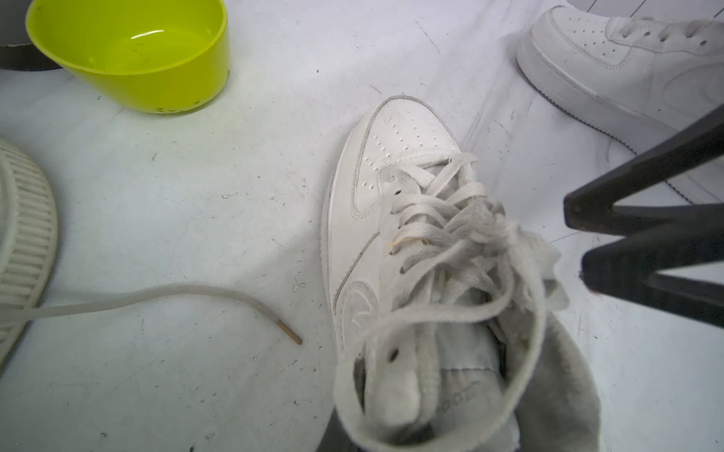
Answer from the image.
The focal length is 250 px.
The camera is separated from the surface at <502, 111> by 26.4 cm.
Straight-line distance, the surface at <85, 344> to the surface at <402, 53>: 32.8 cm.
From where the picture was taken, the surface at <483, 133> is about 24.7 cm away.
